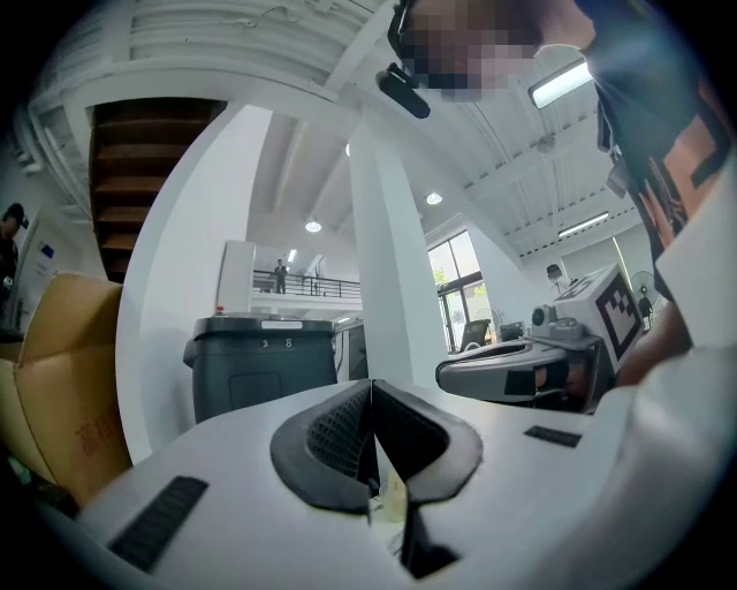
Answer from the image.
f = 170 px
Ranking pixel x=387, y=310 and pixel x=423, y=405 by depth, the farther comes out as pixel x=387, y=310.
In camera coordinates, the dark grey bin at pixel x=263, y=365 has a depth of 49.3 centimeters.
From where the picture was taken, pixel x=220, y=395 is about 38.3 centimeters away.
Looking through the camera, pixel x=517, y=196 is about 177.5 centimeters away.
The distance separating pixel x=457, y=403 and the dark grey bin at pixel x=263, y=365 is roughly 60.6 centimeters.
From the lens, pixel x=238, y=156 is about 77.4 centimeters away.
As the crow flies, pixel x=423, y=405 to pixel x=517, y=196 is 296.6 centimeters.
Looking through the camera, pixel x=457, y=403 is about 6.9 centimeters away.
